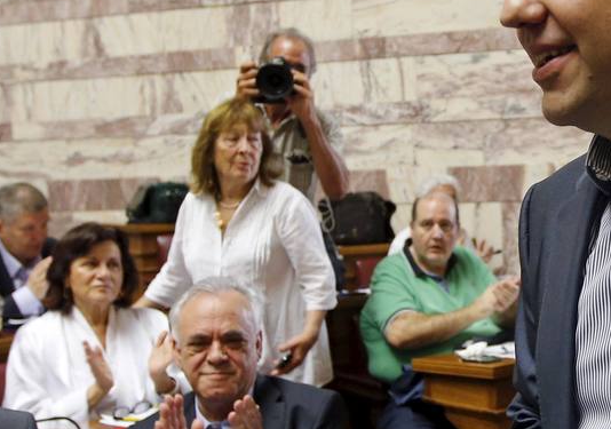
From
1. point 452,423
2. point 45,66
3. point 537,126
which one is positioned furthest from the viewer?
point 45,66

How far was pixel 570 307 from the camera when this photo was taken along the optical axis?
49.8 inches

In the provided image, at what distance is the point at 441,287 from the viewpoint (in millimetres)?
4524

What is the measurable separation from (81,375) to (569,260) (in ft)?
9.09

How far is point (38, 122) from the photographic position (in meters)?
8.01

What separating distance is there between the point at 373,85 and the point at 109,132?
203 cm

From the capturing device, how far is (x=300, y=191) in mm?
4319

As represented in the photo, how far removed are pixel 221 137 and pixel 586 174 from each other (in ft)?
8.90

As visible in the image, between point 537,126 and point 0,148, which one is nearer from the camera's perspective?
point 537,126

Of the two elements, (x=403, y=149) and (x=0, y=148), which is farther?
(x=0, y=148)

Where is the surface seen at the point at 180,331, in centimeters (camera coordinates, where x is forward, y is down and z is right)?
(284, 31, -33)

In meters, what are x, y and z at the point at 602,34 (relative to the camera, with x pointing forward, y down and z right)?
(1.14, -0.19, 0.31)

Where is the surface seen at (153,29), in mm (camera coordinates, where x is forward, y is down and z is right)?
(7571, -1254, -1026)

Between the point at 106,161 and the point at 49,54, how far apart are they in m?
0.89

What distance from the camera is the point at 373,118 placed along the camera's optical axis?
6.88 metres

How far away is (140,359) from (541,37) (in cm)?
296

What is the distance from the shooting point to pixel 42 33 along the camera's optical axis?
797cm

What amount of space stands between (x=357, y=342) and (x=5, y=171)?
4071 mm

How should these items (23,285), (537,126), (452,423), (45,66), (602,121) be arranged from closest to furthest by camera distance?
(602,121) → (452,423) → (23,285) → (537,126) → (45,66)

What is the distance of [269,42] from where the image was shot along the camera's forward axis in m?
4.69

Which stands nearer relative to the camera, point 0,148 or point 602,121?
point 602,121

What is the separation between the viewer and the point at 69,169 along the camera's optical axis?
7.90 m

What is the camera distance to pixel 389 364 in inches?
173
